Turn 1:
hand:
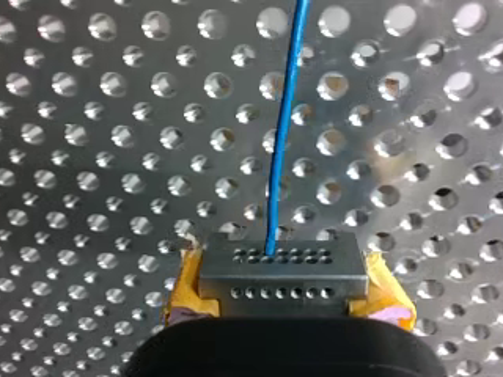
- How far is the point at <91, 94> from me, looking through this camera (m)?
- 0.182 m.
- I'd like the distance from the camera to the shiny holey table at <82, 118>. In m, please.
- 0.188 m.
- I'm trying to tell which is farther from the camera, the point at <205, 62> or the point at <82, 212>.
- The point at <82, 212>.
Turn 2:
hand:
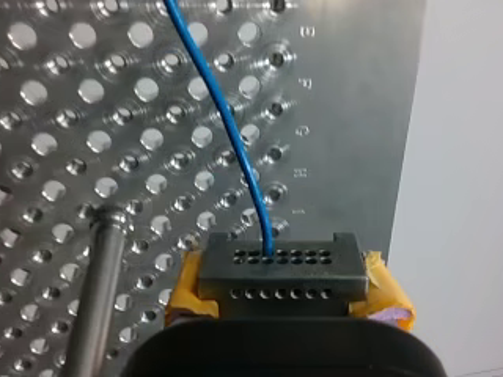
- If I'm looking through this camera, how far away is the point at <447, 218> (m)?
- 1.081 m.
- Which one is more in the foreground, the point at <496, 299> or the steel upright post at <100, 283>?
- The steel upright post at <100, 283>.
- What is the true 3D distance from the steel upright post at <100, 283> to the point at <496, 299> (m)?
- 1.290 m.
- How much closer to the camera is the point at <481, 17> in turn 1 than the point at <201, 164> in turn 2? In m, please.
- 0.063 m.
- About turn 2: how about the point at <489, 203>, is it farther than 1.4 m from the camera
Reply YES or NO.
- NO.
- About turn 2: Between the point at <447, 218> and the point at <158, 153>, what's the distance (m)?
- 1.016 m.
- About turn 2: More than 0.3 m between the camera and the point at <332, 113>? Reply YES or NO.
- NO.
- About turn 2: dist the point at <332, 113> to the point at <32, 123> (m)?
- 0.119 m.
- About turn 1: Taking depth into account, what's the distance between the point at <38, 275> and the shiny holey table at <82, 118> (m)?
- 0.091 m.
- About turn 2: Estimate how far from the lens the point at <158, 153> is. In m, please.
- 0.196 m.
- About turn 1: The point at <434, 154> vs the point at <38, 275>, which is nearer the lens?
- The point at <434, 154>.
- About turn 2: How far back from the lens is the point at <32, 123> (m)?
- 0.184 m.
